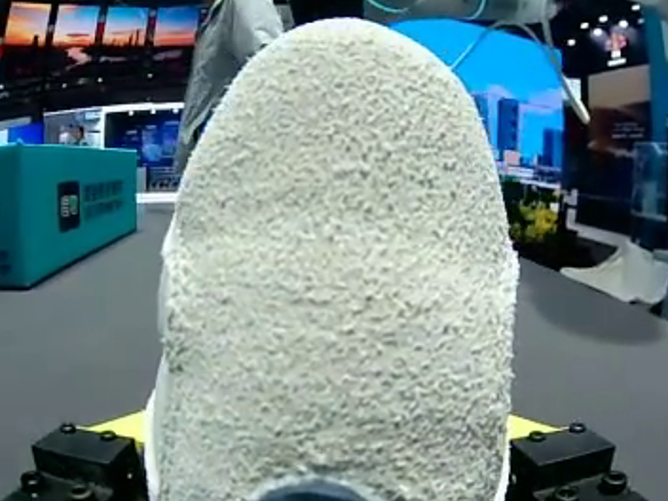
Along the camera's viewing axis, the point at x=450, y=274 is 5.6 centimeters out.
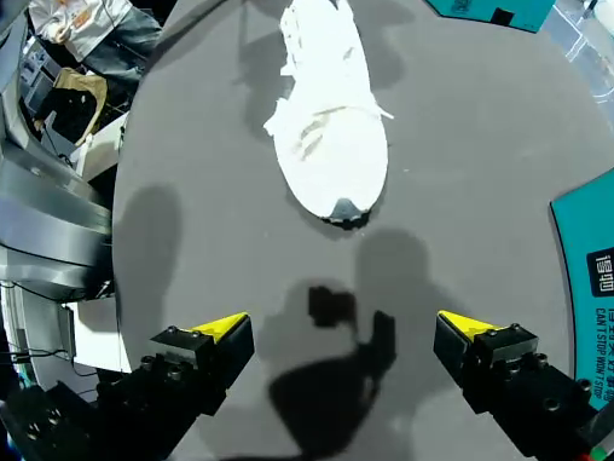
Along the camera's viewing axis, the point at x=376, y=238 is 25.1 centimeters out.
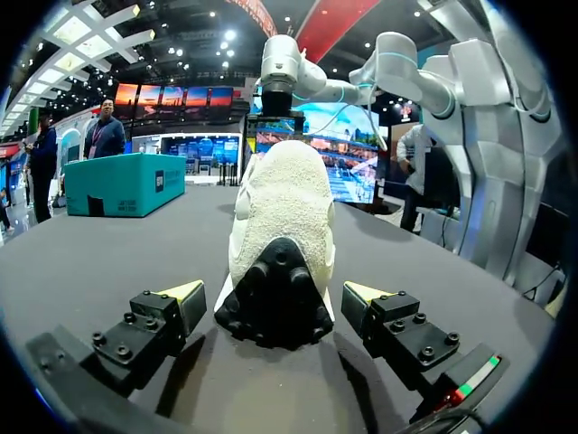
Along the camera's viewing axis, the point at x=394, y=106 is 423.7 centimeters out.
